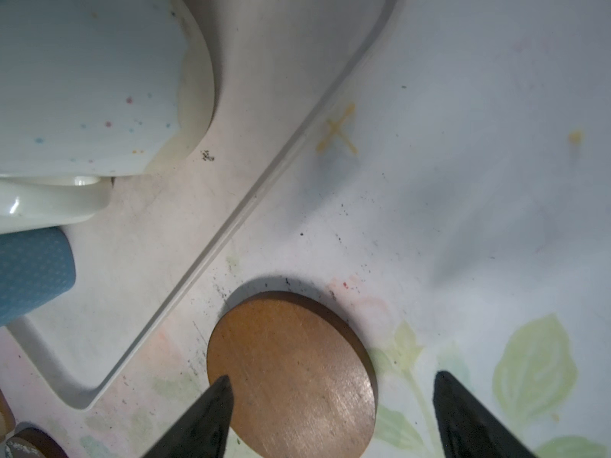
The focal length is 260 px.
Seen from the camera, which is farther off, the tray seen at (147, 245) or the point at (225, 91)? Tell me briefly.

It would be the tray seen at (147, 245).

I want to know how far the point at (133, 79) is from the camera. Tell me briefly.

3.8 inches or so.

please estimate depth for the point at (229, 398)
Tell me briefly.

I'd say 3.6 inches.

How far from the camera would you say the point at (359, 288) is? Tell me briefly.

It's about 5.3 inches away.

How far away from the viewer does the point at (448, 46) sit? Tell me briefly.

The depth is 4.0 inches.

